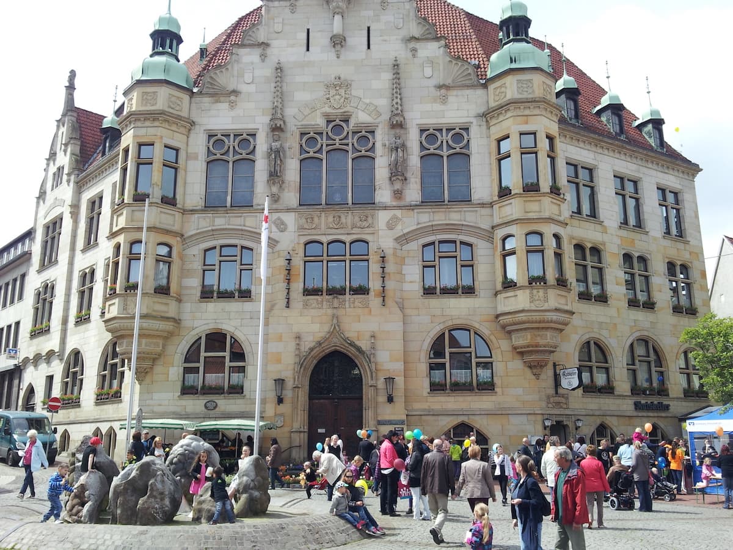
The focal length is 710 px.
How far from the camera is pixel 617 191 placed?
32906mm

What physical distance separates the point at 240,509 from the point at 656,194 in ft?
88.8

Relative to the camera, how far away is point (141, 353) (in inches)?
1119

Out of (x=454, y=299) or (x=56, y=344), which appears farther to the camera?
(x=56, y=344)

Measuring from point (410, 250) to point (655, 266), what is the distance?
11950mm

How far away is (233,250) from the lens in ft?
99.2

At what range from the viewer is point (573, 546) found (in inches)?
397

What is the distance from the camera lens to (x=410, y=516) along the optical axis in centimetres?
1670

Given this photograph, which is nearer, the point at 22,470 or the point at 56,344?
the point at 22,470

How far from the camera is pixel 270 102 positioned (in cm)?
3138

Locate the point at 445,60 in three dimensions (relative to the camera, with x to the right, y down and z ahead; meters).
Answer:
(3.47, -9.43, 31.36)

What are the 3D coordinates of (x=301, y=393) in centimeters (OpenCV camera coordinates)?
(-253, 460, 2780)

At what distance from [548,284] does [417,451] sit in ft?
43.3

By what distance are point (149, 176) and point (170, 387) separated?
8.91 metres

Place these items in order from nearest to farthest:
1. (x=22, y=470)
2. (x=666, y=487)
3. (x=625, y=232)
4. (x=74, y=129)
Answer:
1. (x=666, y=487)
2. (x=22, y=470)
3. (x=625, y=232)
4. (x=74, y=129)

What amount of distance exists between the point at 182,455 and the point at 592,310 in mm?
20252

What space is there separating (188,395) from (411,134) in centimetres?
1427

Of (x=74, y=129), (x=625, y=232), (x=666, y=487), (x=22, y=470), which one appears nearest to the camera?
(x=666, y=487)

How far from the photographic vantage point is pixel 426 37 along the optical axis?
104 ft

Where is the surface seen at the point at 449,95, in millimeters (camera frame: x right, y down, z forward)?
(3624, -7818, 31031)

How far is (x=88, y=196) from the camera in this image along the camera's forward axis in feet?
118

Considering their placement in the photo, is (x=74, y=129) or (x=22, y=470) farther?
(x=74, y=129)

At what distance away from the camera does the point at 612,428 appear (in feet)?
96.3
